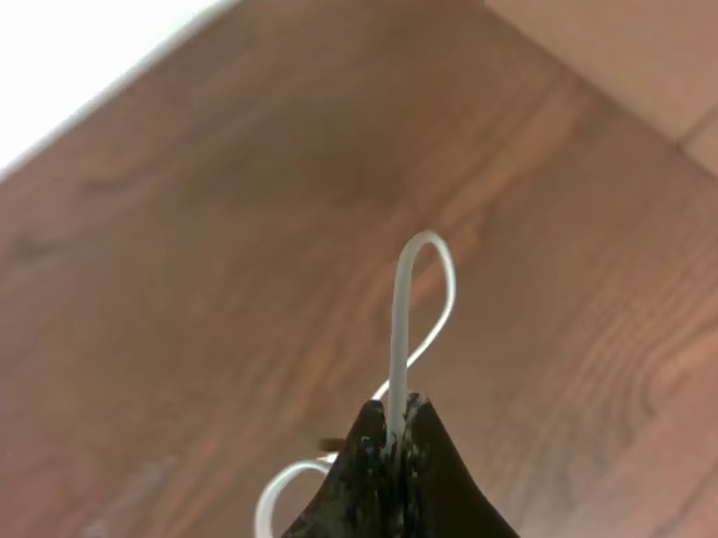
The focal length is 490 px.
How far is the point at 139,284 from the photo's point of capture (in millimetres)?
415

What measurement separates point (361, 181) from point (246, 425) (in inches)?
8.62

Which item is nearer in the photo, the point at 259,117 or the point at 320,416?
the point at 320,416

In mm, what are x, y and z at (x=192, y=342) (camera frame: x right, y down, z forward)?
(-133, 59, 396)

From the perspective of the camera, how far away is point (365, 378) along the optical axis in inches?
14.66

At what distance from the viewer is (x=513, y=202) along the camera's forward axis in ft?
1.32

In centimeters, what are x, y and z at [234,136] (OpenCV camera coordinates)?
(-11.4, -12.1, 44.9)

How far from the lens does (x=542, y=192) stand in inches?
15.79

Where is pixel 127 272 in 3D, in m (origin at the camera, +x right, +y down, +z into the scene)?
(-0.195, 0.003, 0.420)

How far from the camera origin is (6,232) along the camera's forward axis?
17.45 inches

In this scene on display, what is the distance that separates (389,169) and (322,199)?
0.210 feet

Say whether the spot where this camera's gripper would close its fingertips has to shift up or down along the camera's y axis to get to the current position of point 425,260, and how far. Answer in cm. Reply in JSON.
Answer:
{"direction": "up", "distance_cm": 4.1}

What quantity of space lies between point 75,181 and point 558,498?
0.48 meters

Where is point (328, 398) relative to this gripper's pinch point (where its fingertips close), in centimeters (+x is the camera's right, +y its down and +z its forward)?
(-2.8, 6.4, 27.7)

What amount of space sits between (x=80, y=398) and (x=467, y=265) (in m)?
0.33

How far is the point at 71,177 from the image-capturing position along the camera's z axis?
0.45 metres

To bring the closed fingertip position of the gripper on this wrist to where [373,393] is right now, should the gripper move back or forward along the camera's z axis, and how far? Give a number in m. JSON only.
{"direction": "forward", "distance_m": 0.273}

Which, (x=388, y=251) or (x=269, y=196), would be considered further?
(x=269, y=196)

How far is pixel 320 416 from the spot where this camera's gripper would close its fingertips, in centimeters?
28.5

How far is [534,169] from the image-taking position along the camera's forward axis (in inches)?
16.05

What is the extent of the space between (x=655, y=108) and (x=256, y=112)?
352 millimetres

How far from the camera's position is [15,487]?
377 millimetres

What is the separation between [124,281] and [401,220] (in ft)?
0.78

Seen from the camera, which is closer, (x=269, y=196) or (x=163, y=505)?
(x=163, y=505)

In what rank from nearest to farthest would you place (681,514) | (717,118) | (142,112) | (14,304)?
(681,514)
(717,118)
(14,304)
(142,112)

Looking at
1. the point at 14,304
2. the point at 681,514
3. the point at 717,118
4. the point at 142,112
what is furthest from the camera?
the point at 142,112

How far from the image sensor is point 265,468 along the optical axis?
361mm
